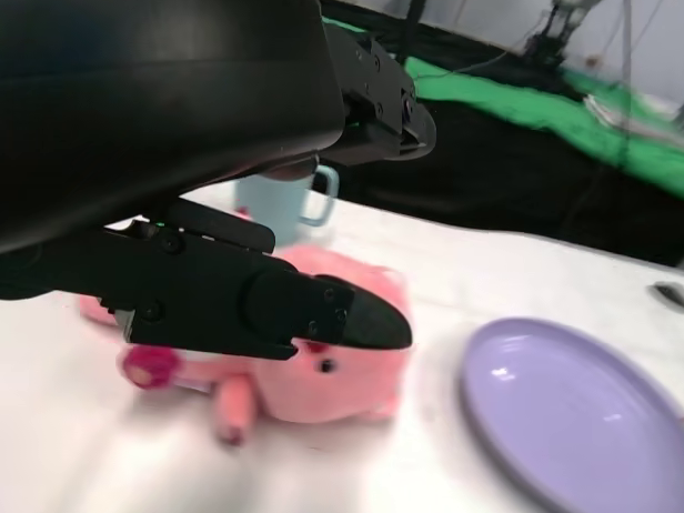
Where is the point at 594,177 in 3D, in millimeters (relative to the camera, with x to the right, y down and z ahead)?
(503, -158, 857)

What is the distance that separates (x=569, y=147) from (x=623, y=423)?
0.613 m

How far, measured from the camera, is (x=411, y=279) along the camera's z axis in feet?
1.625

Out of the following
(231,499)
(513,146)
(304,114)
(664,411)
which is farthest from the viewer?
(513,146)

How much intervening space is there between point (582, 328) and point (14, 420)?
524 millimetres

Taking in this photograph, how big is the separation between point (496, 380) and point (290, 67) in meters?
0.375

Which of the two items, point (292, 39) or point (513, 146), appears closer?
point (292, 39)

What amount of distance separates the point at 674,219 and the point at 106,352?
103.7 cm

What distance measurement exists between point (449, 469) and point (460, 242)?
0.340 meters

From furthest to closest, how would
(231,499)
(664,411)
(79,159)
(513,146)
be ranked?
(513,146) > (664,411) > (231,499) > (79,159)

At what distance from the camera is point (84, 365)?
30.4 cm

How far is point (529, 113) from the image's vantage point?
83.8 centimetres

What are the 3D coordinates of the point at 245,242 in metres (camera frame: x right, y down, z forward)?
(-0.025, -0.004, 0.114)

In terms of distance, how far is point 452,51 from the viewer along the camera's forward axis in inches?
42.65

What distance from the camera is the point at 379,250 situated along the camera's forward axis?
529 mm

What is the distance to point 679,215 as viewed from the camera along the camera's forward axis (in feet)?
2.885

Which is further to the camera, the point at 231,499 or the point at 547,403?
the point at 547,403

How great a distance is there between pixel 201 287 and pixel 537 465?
0.331 metres

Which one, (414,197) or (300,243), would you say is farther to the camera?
(414,197)

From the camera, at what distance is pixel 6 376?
0.284m

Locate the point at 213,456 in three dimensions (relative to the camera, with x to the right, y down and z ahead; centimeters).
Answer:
(-8.0, 12.6, 27.6)

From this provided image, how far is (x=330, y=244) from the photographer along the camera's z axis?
1.683ft

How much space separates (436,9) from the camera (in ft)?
5.393
